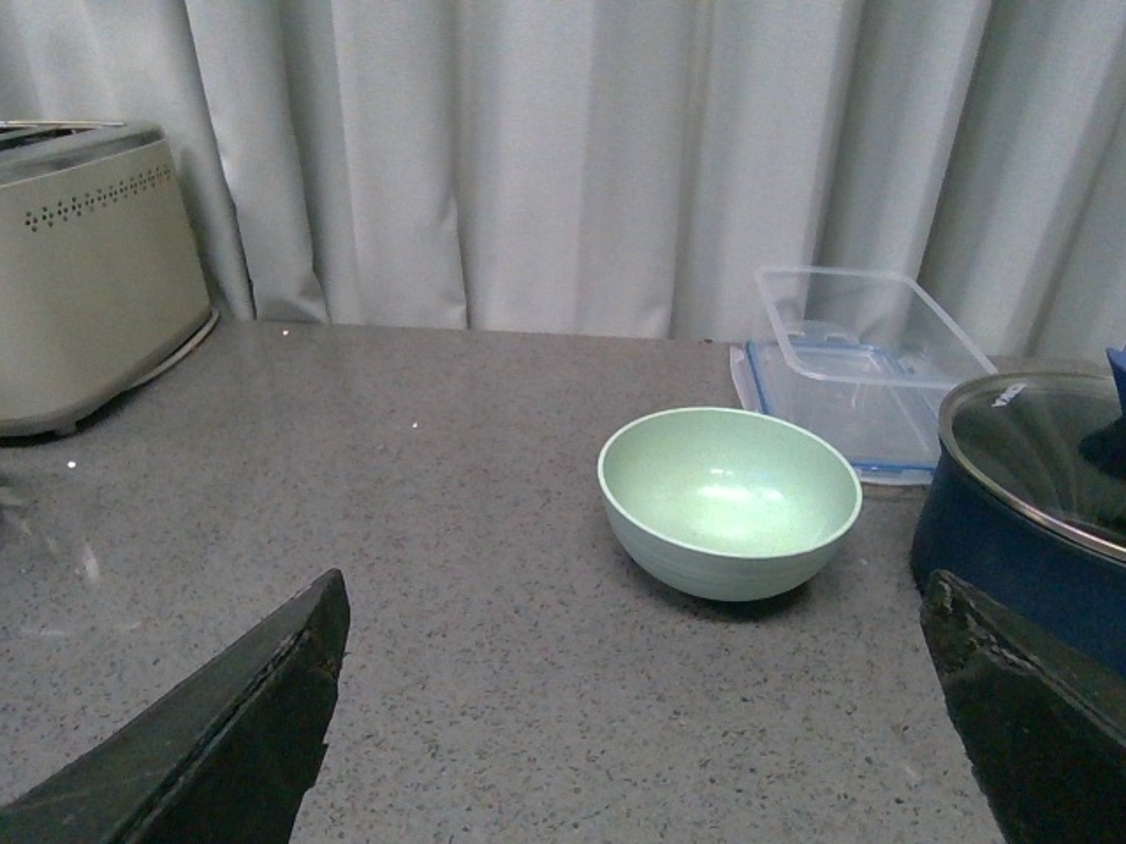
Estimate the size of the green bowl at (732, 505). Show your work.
Real size ≈ 12.7 cm
Edge pixels: (606, 504), (861, 504)
Apparent size = 861 - 606 = 255 px
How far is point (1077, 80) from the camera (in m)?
0.530
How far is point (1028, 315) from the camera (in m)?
0.647
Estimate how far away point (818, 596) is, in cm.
37.4
